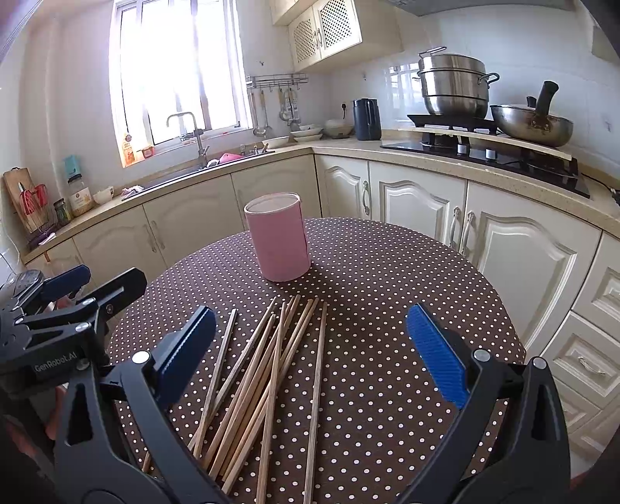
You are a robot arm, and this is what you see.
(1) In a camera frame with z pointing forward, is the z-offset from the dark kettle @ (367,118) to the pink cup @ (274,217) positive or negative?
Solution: negative
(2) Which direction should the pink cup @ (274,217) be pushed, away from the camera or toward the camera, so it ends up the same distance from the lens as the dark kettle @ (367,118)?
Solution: away from the camera
